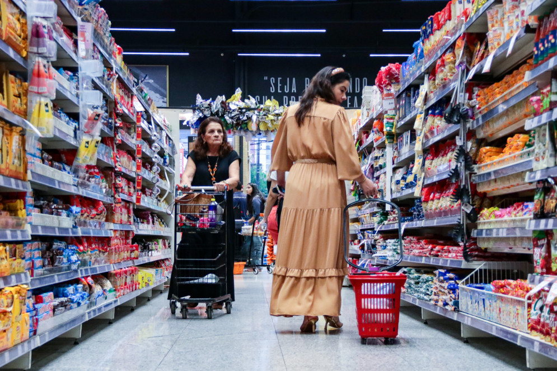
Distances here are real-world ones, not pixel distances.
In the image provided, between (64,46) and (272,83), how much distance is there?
12.7 metres

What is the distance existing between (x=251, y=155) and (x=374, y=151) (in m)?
9.12

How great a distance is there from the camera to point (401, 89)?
497 cm

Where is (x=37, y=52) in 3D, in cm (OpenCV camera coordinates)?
(-118, -65, 274)

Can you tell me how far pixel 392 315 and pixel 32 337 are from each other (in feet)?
6.27

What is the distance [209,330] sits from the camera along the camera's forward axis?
378cm

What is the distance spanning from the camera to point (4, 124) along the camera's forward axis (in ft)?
8.04

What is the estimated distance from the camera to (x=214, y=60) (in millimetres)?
15672

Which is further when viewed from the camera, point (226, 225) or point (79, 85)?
point (226, 225)

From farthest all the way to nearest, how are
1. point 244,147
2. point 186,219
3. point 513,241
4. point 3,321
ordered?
point 244,147 → point 186,219 → point 513,241 → point 3,321

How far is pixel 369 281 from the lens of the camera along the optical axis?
10.6 feet

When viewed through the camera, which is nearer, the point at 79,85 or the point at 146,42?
the point at 79,85

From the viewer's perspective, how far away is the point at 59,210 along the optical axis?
323 centimetres

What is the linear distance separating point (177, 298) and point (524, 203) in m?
2.90

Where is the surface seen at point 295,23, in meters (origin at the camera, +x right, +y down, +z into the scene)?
(0.45, -4.20, 14.55)

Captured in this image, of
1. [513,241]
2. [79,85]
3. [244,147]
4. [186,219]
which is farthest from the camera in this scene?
[244,147]

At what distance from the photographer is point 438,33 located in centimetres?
411

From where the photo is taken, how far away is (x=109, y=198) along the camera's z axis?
167 inches

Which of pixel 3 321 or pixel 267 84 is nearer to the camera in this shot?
pixel 3 321

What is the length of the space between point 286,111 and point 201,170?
54.7 inches

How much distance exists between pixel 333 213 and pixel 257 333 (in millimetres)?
917

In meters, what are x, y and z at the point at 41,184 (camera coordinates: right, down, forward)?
(-1.31, 0.00, 3.09)

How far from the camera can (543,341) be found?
2229mm
